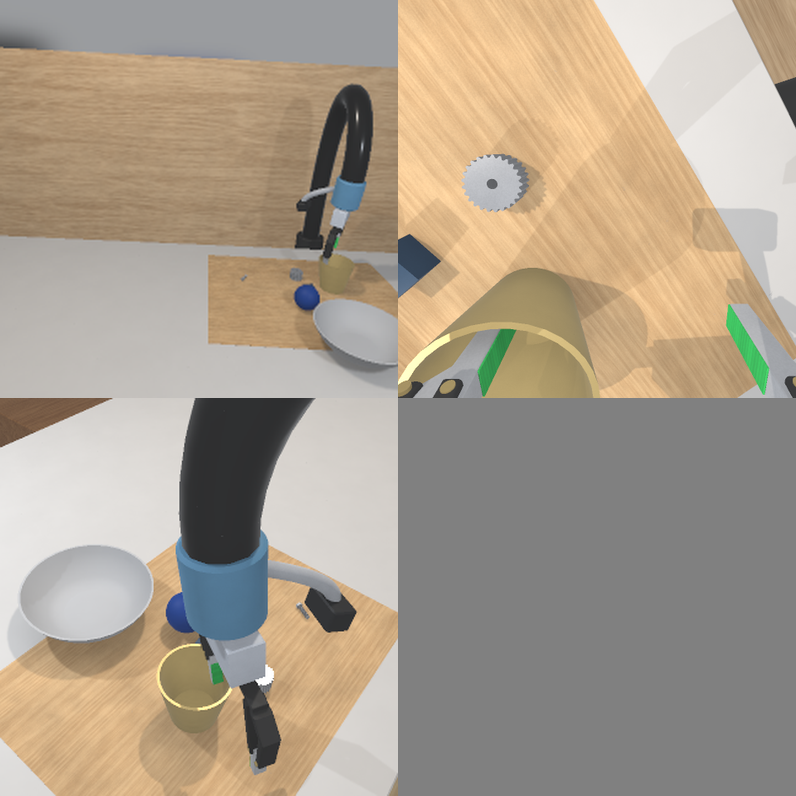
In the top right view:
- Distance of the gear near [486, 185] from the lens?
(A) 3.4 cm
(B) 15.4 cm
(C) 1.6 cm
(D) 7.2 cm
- B
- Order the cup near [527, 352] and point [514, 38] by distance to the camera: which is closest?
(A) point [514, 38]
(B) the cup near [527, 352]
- A
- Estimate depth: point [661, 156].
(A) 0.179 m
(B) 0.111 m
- A
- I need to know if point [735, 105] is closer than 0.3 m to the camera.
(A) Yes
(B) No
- A
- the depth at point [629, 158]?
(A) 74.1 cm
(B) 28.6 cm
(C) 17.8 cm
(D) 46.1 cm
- C
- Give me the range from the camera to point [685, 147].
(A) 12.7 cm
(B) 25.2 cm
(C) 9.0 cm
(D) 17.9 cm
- D
